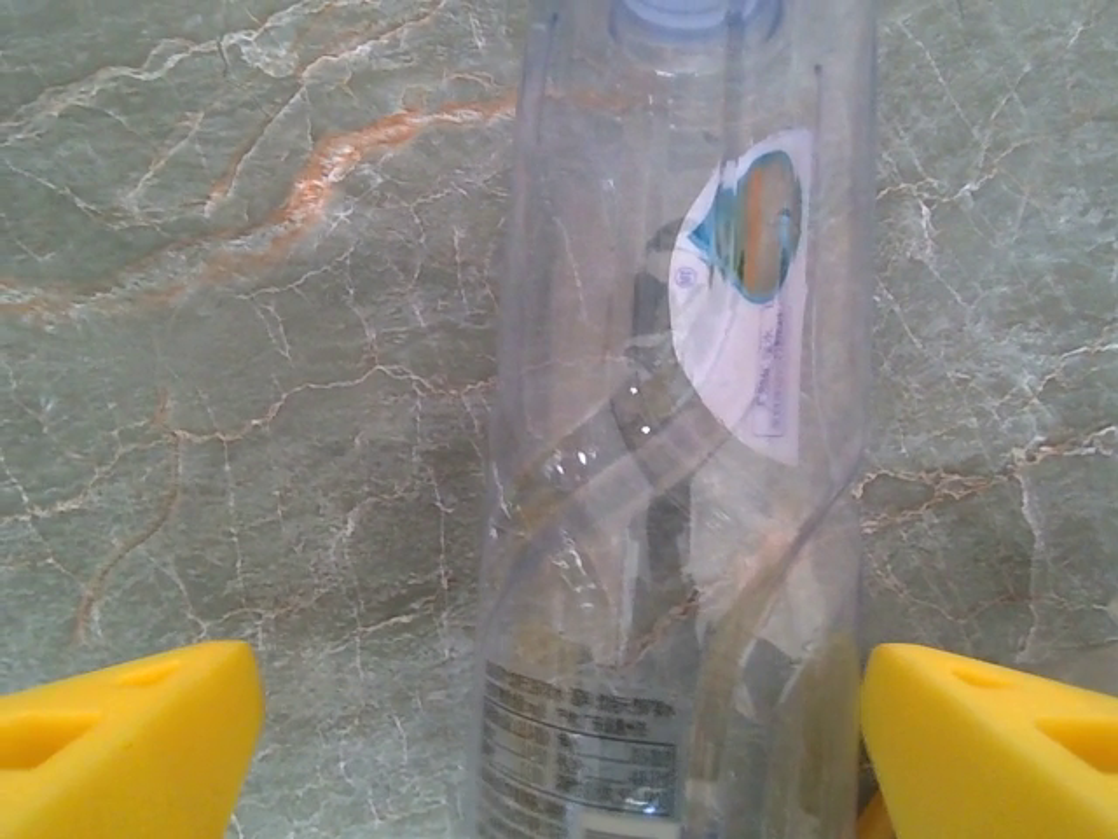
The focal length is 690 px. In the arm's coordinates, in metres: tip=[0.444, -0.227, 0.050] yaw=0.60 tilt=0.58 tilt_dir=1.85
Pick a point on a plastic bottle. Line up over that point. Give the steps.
Plastic bottle: pixel (669, 645)
Where the gripper would land: (559, 675)
Error right in the picture ~ 0.010 m
Error up in the picture ~ 0.008 m
Picture right, in the arm's axes = (cos(yaw), sin(yaw)) = (cos(0.60), sin(0.60)) = (0.825, 0.565)
Picture up, in the arm's axes = (-sin(yaw), cos(yaw)) = (-0.565, 0.825)
Move = error right * picture right + error up * picture up = 0.010 * (0.825, 0.565) + 0.008 * (-0.565, 0.825) = (0.004, 0.012) m
New position = tip + move = (0.444, -0.227) + (0.004, 0.012) = (0.448, -0.215) m
Length of the move = sqrt(0.004**2 + 0.012**2) = 0.013 m
Lined up before the move (within 0.02 m)? 0.013 < 0.02, so yes
